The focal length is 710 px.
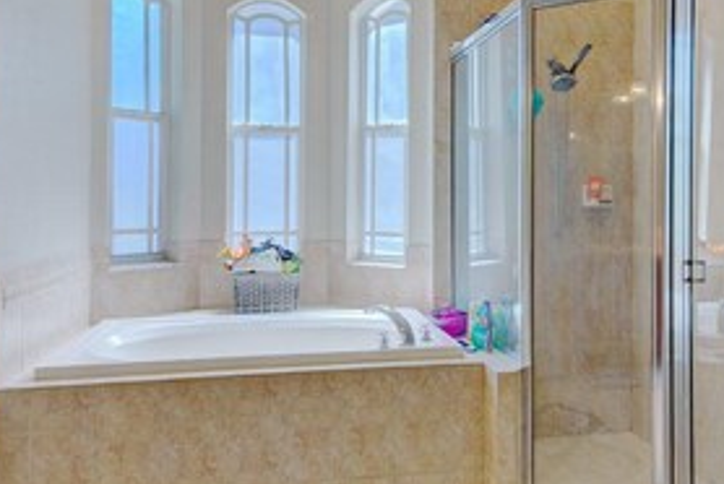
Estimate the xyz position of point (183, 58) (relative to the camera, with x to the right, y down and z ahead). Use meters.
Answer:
(-0.91, -0.98, 3.88)

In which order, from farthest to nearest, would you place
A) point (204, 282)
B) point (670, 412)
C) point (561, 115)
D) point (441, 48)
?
point (204, 282) > point (441, 48) > point (561, 115) > point (670, 412)

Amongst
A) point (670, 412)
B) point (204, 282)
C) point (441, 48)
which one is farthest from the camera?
point (204, 282)

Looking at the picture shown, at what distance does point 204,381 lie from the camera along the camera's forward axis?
2571 millimetres

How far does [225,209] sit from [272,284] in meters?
0.53

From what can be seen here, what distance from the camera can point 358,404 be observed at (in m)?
2.62

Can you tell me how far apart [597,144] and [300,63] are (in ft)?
6.38

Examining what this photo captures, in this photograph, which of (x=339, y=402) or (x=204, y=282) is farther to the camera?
(x=204, y=282)

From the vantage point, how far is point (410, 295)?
3.73 meters

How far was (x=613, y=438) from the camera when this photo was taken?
268 cm

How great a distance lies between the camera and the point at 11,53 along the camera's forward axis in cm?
252

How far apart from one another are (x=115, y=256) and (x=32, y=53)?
1321mm

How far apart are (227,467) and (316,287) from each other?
5.00ft

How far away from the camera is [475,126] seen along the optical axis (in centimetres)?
321

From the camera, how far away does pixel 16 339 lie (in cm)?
267

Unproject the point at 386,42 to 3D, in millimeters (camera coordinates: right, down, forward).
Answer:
(157, -1111, 3887)

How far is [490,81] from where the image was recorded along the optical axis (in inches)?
119

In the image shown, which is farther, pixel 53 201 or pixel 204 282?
pixel 204 282

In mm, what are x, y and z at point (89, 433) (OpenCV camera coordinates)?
(-858, 609, 2559)

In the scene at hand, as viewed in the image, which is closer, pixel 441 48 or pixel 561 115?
pixel 561 115

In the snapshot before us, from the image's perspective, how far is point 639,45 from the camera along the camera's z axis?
2.34 meters

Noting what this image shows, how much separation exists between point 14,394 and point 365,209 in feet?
6.42

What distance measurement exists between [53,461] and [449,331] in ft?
4.98
